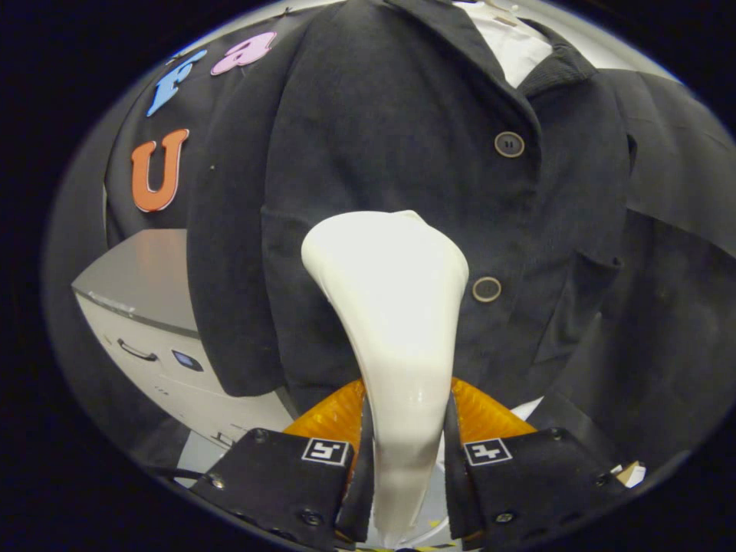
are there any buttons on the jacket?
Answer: yes, there are
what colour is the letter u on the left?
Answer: the letter u is orange.
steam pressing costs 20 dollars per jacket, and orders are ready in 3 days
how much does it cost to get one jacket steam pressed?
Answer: it costs 20 dollars per jacket.
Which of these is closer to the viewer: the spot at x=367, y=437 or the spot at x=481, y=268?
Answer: spot at x=367, y=437
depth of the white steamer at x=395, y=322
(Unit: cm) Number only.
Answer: 11.2
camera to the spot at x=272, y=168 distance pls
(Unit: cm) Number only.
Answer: 14.1
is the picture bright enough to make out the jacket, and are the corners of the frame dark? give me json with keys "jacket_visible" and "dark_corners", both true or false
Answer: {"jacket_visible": true, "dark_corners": true}
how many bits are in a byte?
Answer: eight bits
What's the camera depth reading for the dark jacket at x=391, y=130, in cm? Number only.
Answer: 12.8
